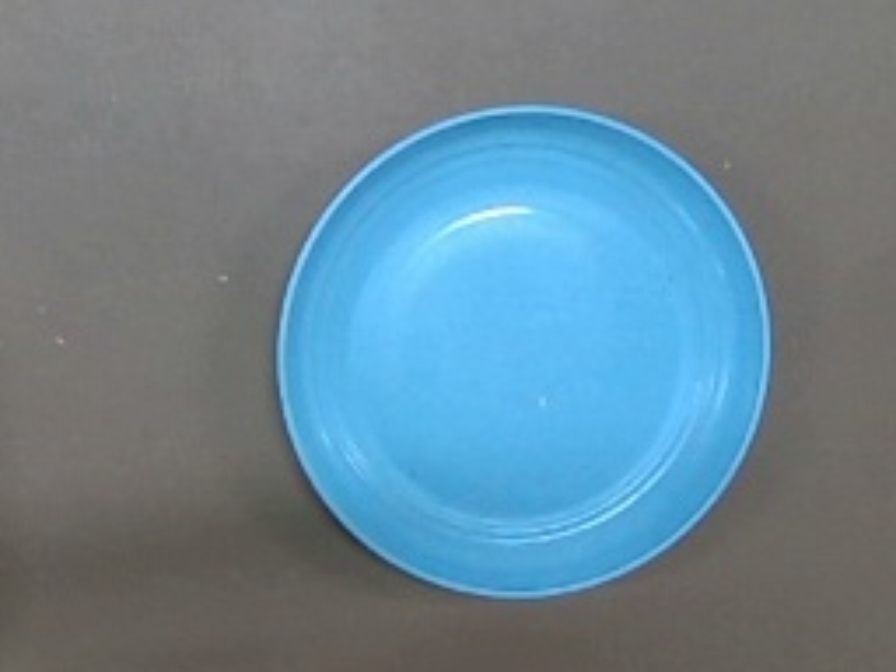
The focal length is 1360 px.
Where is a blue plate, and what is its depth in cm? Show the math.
Pixel: (530, 341)
Opposite edges: (349, 527), (698, 178)
Size in pixels = sqrt((698 - 349)^2 + (527 - 178)^2) = 494 px
Real size ≈ 19.9 cm
Depth = focal length * real size / size in pixels = 1360 * 19.9 / 494 = 54.8 cm
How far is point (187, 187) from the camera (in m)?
0.56
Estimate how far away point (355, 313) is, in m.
0.56
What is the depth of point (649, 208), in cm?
55.0
